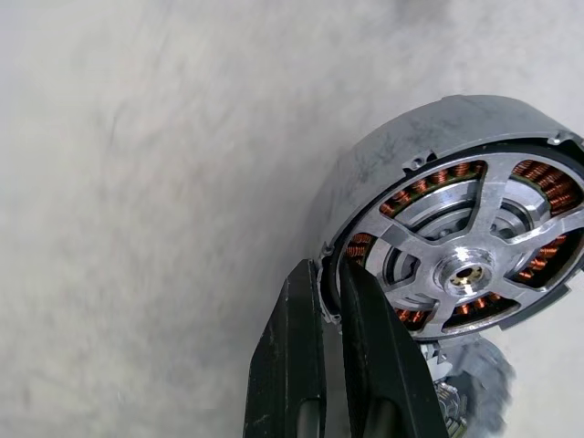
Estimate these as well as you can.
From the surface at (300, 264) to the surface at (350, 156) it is 3 cm.
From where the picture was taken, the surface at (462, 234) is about 9 cm away.
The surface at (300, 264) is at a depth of 9 cm.
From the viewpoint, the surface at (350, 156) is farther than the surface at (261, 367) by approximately 3 cm.
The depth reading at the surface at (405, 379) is 6 cm.
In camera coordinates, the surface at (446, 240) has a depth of 9 cm.
